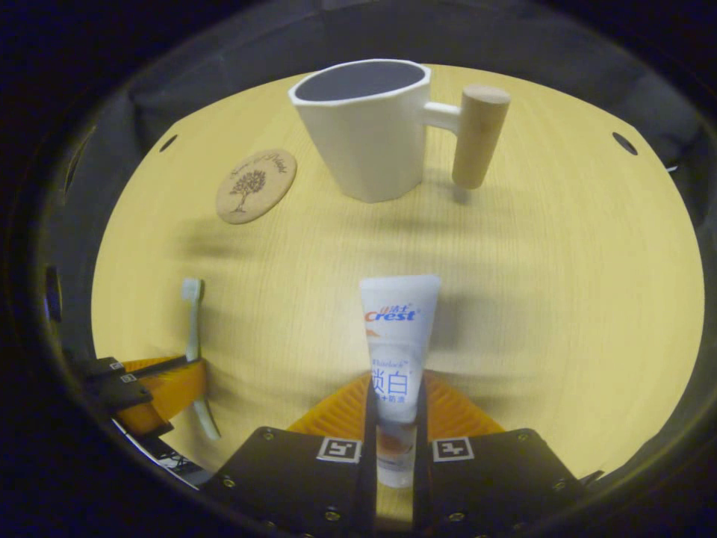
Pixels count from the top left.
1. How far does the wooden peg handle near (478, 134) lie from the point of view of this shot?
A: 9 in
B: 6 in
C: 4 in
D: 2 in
C
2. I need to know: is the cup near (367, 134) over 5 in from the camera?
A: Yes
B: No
B
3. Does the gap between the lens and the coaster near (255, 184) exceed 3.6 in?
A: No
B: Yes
B
